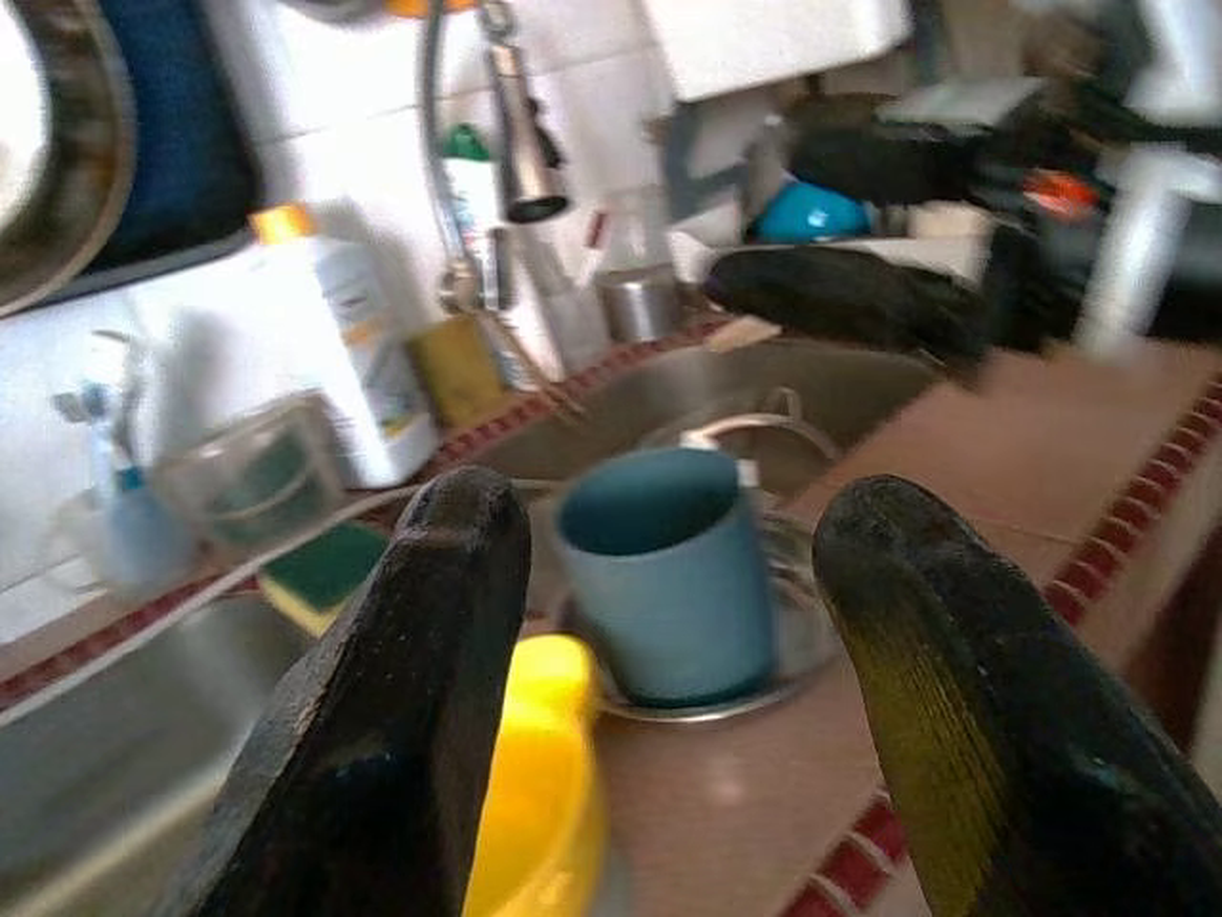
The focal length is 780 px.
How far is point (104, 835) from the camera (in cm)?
54.7
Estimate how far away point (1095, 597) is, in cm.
33.9
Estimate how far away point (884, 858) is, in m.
0.255
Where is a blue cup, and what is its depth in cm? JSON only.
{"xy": [663, 570], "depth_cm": 27.5}
